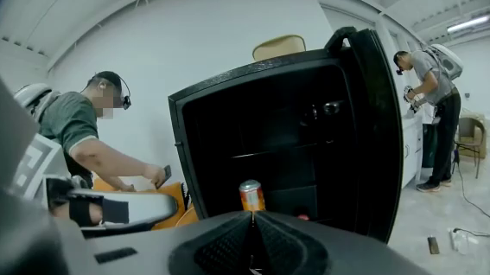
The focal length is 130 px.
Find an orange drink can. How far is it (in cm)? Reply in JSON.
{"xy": [251, 195], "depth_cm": 33.1}
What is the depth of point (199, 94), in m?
0.235
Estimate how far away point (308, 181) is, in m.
0.509
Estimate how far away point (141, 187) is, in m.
0.881
